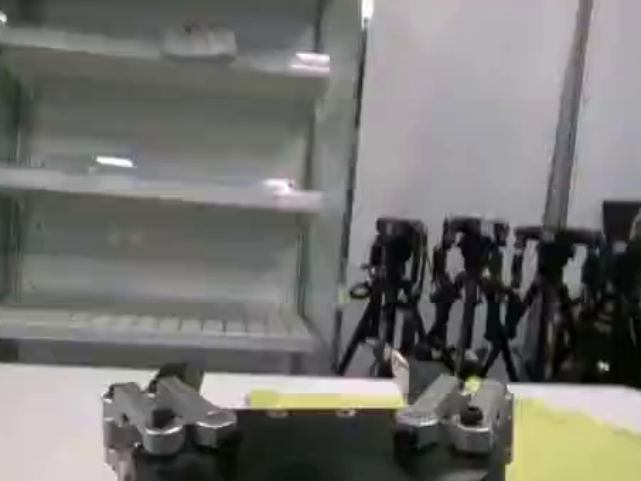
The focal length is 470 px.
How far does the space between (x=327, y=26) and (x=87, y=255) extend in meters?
1.030

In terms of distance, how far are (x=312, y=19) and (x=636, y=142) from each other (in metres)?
1.496

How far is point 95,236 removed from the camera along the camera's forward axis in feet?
4.680

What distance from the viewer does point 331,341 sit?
1.116 m

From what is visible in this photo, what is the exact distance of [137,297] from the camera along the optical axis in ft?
4.692

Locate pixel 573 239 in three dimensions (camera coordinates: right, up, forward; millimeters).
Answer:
(764, 1, 1496)

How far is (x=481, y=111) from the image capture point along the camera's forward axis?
1.960 metres

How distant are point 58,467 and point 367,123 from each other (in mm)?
1636

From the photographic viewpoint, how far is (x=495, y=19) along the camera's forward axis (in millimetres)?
1955

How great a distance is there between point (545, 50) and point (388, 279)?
1287 mm

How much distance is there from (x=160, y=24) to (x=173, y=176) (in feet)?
1.612

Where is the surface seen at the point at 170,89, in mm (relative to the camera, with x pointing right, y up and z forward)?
(-470, 470, 1426)

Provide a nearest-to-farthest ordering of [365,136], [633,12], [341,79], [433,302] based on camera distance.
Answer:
[341,79]
[433,302]
[365,136]
[633,12]

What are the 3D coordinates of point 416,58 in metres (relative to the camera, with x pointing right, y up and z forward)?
(0.369, 0.709, 1.883)

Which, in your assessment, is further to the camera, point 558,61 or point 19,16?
point 558,61

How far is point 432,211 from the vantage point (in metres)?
1.928

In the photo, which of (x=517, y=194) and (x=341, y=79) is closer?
(x=341, y=79)

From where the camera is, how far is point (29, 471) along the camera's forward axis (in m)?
0.401

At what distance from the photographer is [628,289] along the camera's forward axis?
160.5 cm

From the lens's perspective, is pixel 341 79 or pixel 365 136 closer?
pixel 341 79

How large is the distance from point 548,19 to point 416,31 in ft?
1.874

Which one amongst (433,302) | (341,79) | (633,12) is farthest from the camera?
(633,12)

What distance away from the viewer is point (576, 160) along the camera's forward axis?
6.753 feet
